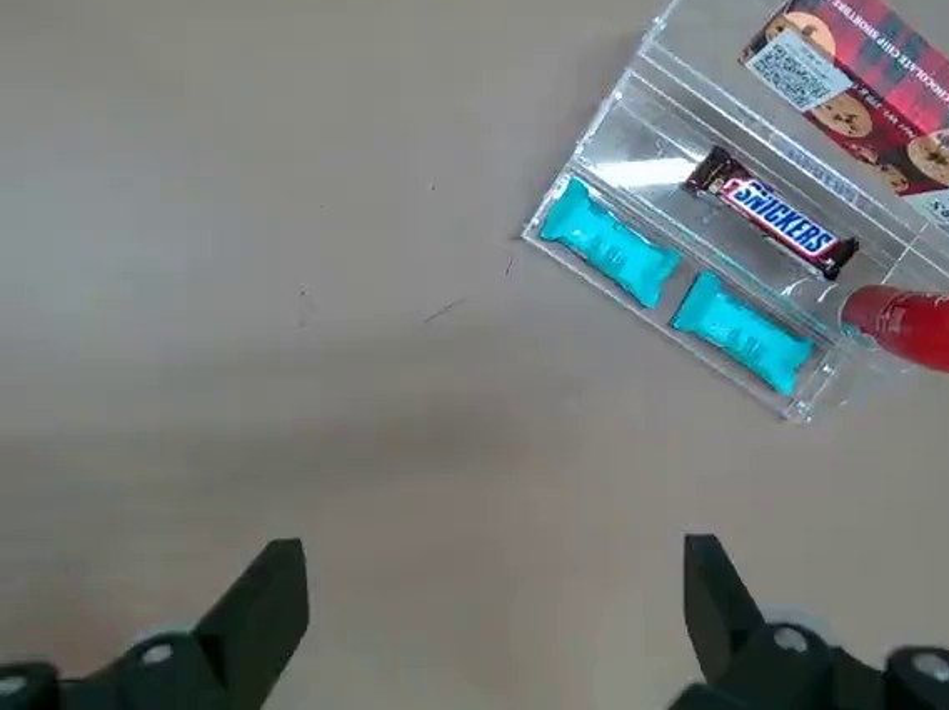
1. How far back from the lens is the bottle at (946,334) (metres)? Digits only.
0.394
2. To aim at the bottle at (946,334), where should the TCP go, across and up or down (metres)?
0.260 right and 0.014 up
